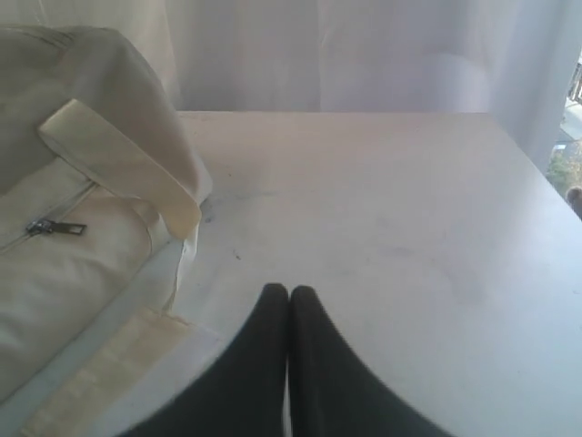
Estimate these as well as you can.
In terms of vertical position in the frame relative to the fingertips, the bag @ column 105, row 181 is further up.
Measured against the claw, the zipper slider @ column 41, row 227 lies left.
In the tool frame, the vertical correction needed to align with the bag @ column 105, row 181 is 4.6 cm down.
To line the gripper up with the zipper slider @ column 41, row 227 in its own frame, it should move 18.1 cm left and 6.5 cm down.
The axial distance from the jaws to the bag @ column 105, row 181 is 25.8 cm.
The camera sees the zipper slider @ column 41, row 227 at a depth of 33.5 cm.
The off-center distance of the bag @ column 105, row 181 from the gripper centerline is 15.0 cm left.
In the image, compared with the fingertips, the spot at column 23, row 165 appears higher.
